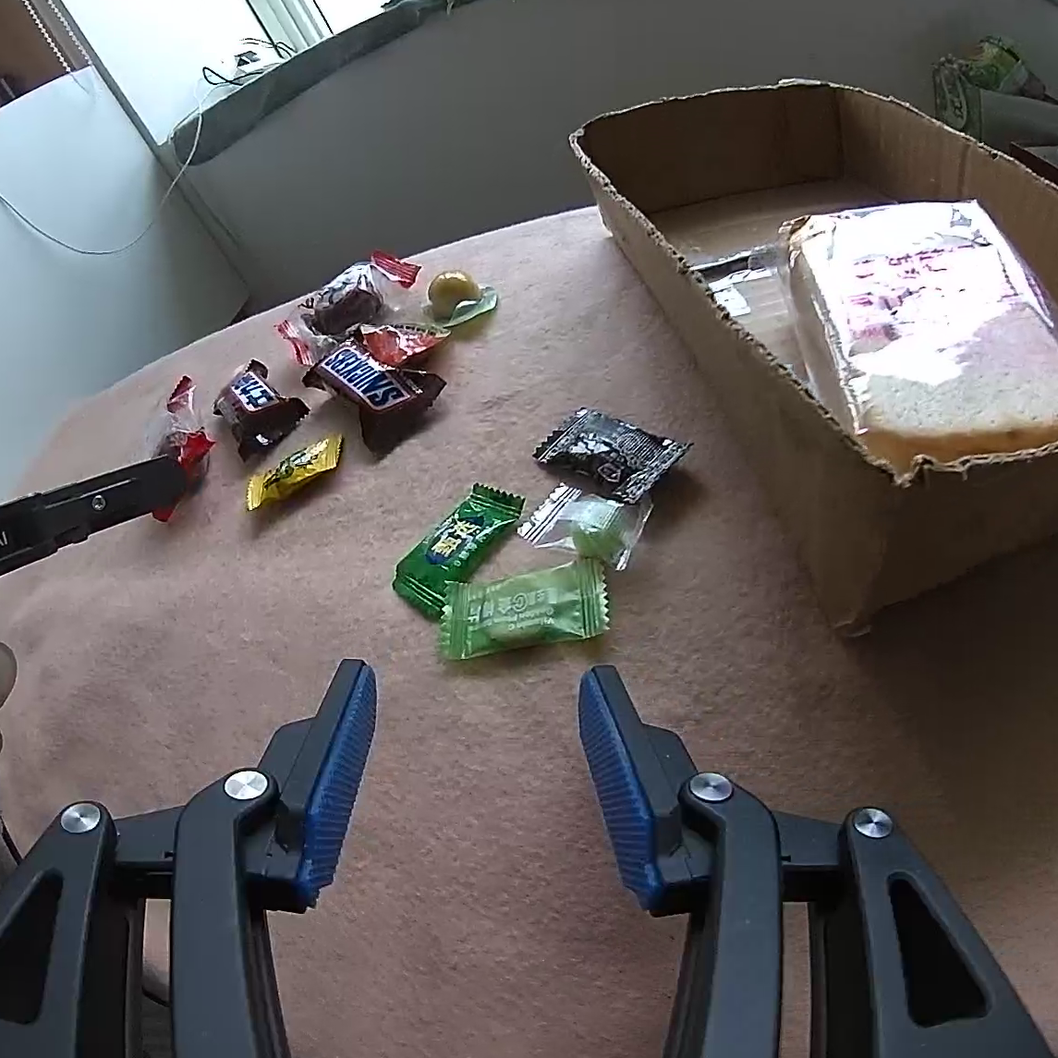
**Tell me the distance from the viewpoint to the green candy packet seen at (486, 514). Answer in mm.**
Around 188 mm.

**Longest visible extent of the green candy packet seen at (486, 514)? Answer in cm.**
Around 4.8 cm.

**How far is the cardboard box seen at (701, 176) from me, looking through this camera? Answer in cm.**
Around 24.7 cm.

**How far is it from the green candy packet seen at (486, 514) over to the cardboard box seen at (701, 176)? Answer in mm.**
Around 230 mm.

